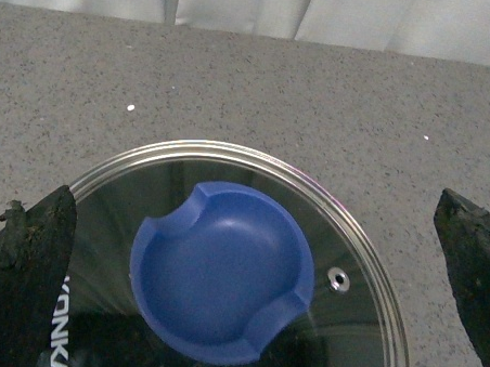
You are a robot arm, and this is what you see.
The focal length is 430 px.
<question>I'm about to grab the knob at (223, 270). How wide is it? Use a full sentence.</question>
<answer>The knob at (223, 270) is roughly 5.7 centimeters across.</answer>
